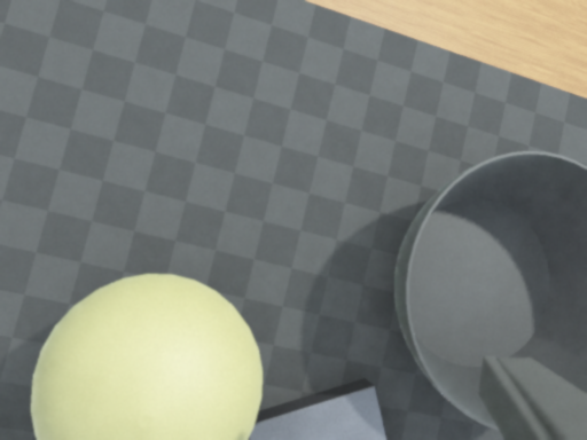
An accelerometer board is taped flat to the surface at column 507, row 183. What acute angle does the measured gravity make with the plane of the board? ~25 degrees.
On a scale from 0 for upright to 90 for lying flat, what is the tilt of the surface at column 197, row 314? ~38 degrees.
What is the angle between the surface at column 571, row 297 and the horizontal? ~63 degrees.
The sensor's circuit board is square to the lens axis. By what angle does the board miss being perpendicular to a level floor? ~78 degrees.
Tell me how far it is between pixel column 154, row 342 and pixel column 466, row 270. ~138 mm.
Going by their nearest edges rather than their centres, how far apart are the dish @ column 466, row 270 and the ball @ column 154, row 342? ~50 mm.
